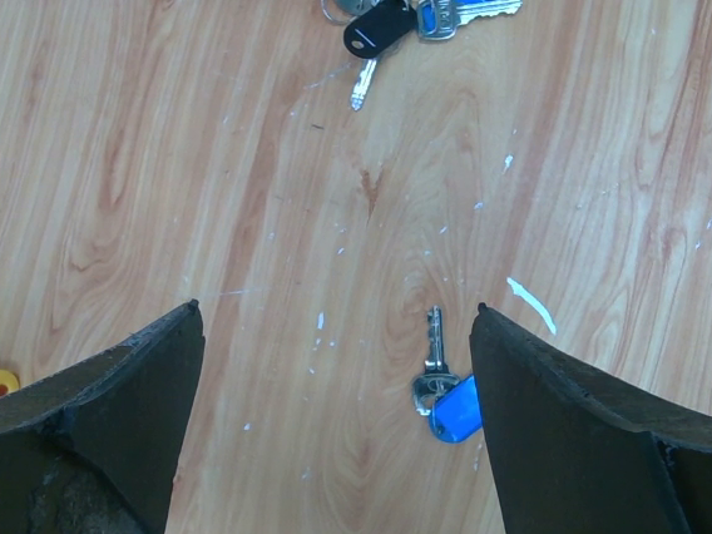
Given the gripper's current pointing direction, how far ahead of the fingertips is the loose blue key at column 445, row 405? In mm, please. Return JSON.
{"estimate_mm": 26}
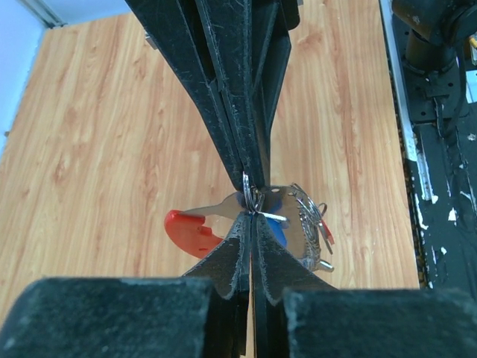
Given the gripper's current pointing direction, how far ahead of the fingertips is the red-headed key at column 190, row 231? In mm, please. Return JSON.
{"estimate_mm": 6}
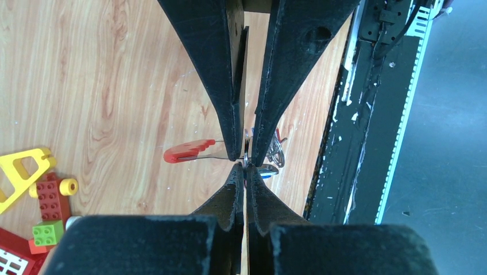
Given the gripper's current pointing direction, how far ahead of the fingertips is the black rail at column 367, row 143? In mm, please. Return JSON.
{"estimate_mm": 183}
